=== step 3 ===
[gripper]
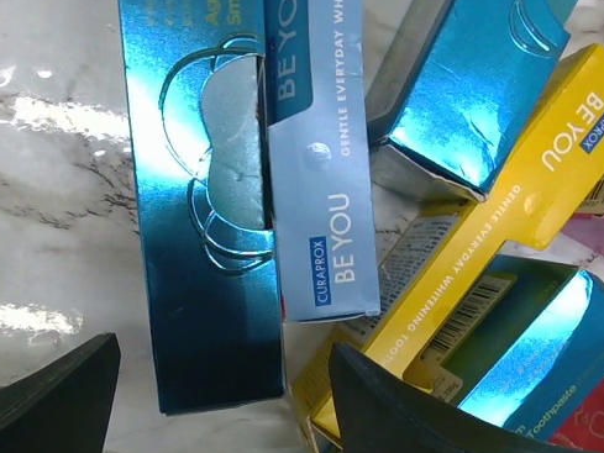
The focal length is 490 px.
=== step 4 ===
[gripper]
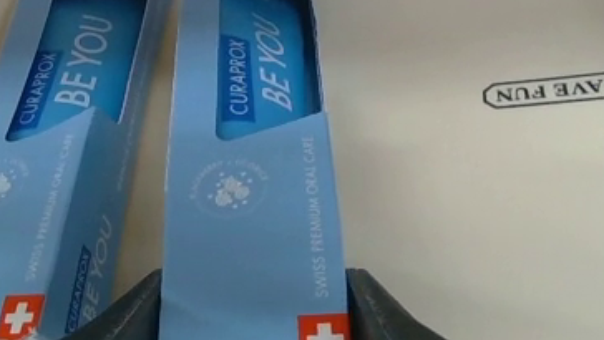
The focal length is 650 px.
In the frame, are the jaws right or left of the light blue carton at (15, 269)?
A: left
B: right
B

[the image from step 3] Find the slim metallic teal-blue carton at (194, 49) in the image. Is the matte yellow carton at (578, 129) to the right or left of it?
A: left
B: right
B

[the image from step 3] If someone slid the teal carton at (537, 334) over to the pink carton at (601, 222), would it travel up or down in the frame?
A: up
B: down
A

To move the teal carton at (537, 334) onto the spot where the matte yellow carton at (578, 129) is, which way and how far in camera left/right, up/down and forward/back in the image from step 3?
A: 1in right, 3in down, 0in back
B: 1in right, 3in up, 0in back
B

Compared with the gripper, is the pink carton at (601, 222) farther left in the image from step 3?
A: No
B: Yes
A

